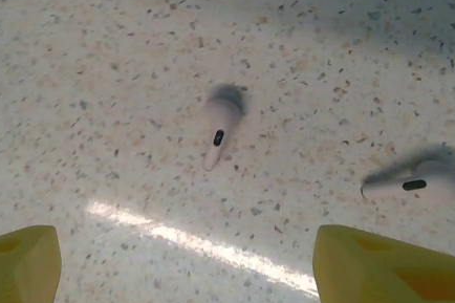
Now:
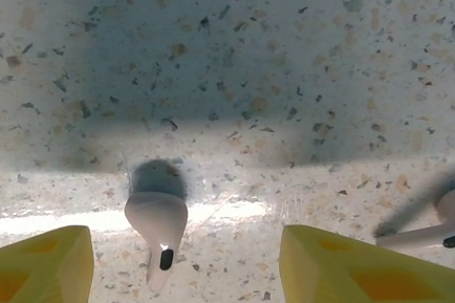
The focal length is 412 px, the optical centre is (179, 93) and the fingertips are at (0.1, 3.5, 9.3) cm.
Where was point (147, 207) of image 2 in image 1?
[216, 104]
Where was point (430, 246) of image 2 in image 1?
[394, 189]
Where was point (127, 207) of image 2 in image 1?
[204, 107]
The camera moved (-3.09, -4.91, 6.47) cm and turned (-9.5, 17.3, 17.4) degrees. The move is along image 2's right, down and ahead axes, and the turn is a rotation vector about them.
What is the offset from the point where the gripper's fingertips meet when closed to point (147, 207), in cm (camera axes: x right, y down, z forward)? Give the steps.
Match in image 1: (216, 104)
Lens distortion: small
With the camera's turn undone = (216, 104) rotated by (9.5, -17.3, -17.4) degrees = (83, 43)
Disparity in y = 43 - 207 = -164 px
Pixels from centre = 43 - 93 = -50 px
Depth = (focal length * move down - pixels from centre * move ahead) / disparity = (412 * (-4.91) - (-50) * 6.47) / (-164) = (-2022.92 - (-323.5)) / (-164) = -1699.42 / (-164) = 10.4 cm
Right of the camera = (x - centre x) * depth / focal length = (147 - 179) * 10.4 / 412 = -0.8 cm
Down from the camera = (y - centre y) * depth / focal length = (207 - 93) * 10.4 / 412 = 2.9 cm
Offset = (right, down, depth) - fingertips = (-0.8, 2.9, 10.4) - (0.1, 3.5, 9.3) = (-0.9, -0.6, 1.1) cm
If I closed now, would that point be between the fingertips? maybe
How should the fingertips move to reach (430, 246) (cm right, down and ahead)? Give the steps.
Match in image 1: (394, 189)
Lens distortion: small
With the camera's turn undone = (394, 189) rotated by (9.5, -17.3, -17.4) degrees = (260, 71)
Disparity in y = 71 - 246 = -175 px
Pixels from centre = 71 - 93 = -22 px
Depth = (focal length * move down - pixels from centre * move ahead) / disparity = (412 * (-4.91) - (-22) * 6.47) / (-175) = (-2022.92 - (-142.34)) / (-175) = -1880.58 / (-175) = 10.7 cm
Right of the camera = (x - centre x) * depth / focal length = (430 - 179) * 10.7 / 412 = 6.5 cm
Down from the camera = (y - centre y) * depth / focal length = (246 - 93) * 10.7 / 412 = 4.0 cm
Offset = (right, down, depth) - fingertips = (6.5, 4.0, 10.7) - (0.1, 3.5, 9.3) = (6.4, 0.5, 1.4) cm
If I closed now, would that point be between the fingertips? no
